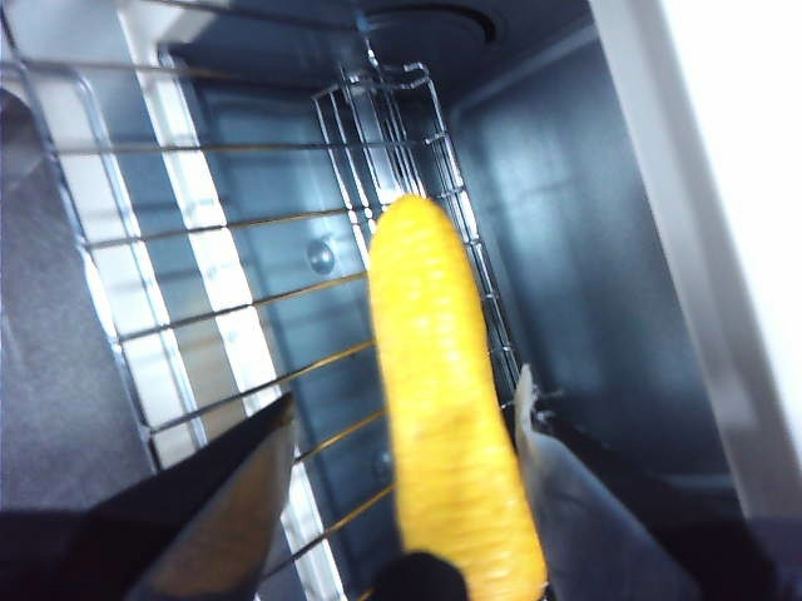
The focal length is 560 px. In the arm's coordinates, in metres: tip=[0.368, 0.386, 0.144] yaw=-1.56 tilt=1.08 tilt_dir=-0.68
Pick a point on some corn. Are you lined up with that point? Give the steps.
Corn: at (460, 497)
Where the gripper would land if lowered vertically: (157, 442)
Error right in the picture ≈ 0.033 m
Error up in the picture ≈ -0.019 m
Picture right, in the arm's axes = (cos(yaw), sin(yaw)) = (cos(-1.56), sin(-1.56)) = (0.011, -1.000)
Picture up, in the arm's axes = (-sin(yaw), cos(yaw)) = (1.000, 0.011)
Move = error right * picture right + error up * picture up = 0.033 * (0.011, -1.000) + (-0.019) * (1.000, 0.011) = (-0.019, -0.033) m
Goal = tip + move = (0.368, 0.386) + (-0.019, -0.033) = (0.349, 0.353) m
Length of the move = sqrt((-0.019)^2 + (-0.033)^2) = 0.038 m
Lined up (within 0.02 m)? 0.038 >= 0.02, so no
